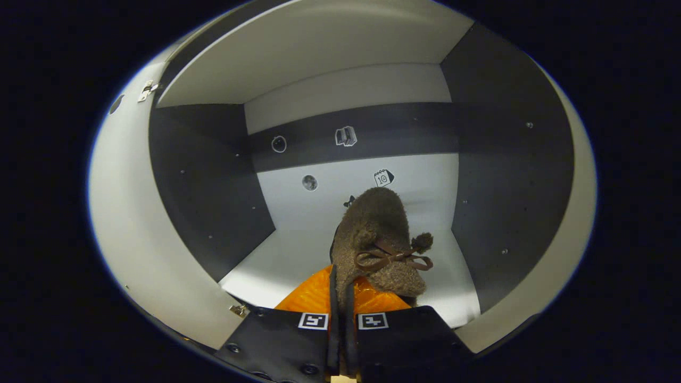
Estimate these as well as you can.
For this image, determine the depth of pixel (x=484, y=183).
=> About 0.183 meters
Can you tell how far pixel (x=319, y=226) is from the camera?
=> About 0.446 meters
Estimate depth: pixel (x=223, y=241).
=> About 0.297 meters
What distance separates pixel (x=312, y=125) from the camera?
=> About 0.344 meters
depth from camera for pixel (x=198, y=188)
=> About 0.252 meters
